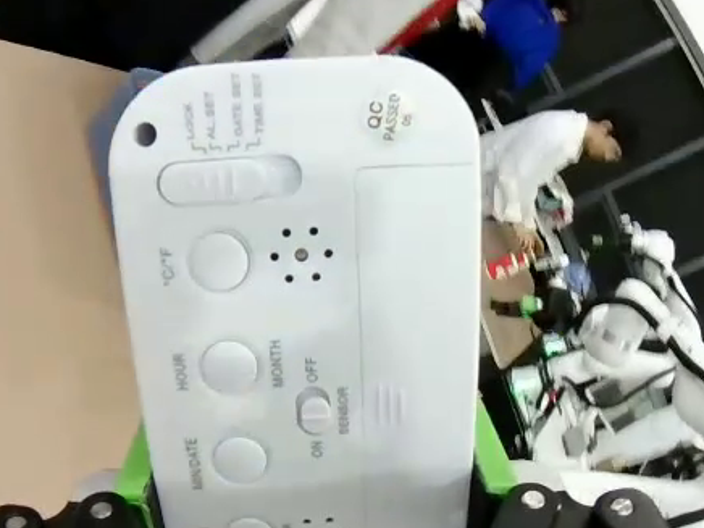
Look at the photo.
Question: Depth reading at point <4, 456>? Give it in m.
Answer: Approximately 0.40 m

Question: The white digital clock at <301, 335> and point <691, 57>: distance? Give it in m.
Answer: Approximately 5.03 m

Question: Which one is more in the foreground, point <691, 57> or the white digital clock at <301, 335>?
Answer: The white digital clock at <301, 335>

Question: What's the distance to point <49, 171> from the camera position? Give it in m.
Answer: Approximately 0.56 m

